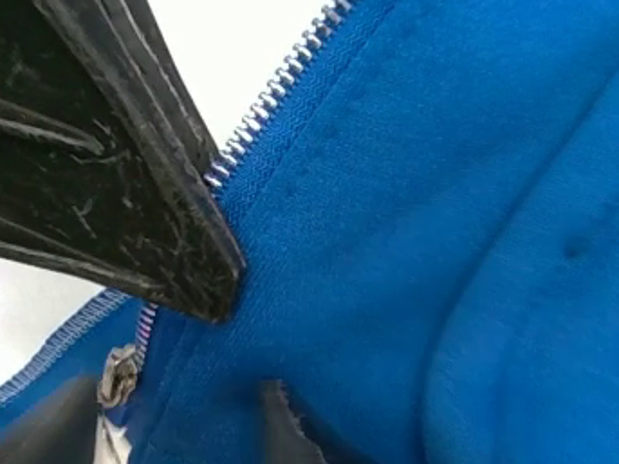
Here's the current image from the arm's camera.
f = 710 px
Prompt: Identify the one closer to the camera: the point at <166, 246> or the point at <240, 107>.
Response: point at <166, 246>

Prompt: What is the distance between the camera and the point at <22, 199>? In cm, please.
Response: 12.2

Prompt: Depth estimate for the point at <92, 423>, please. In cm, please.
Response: 13.3

